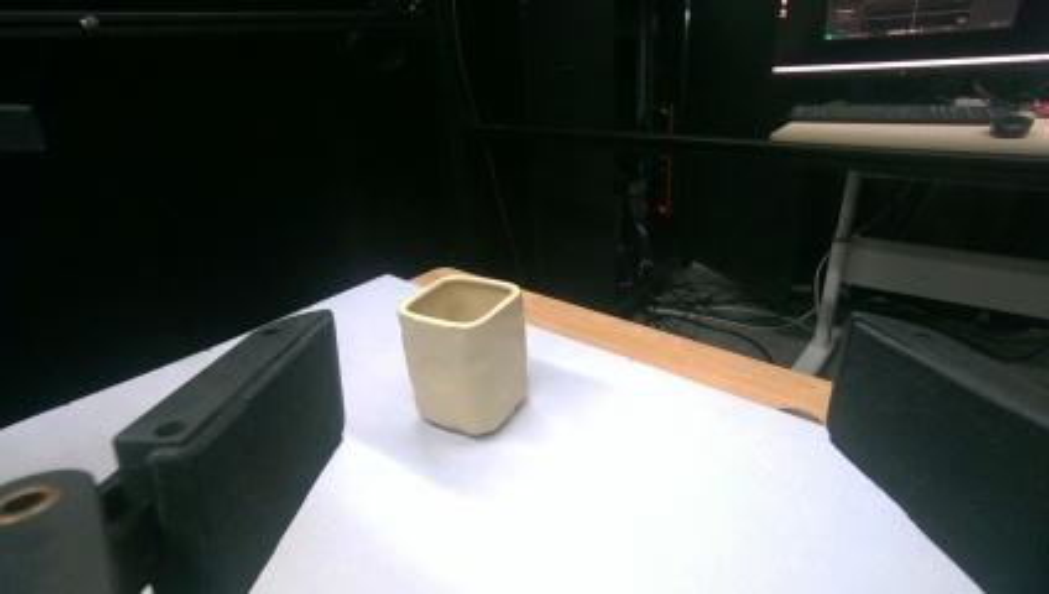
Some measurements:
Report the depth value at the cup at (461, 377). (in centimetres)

Somewhere near 40.8 centimetres.

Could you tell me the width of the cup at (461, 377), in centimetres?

Best guess: 9.6 centimetres.

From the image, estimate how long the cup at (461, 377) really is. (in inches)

Around 5.3 inches, longest side.

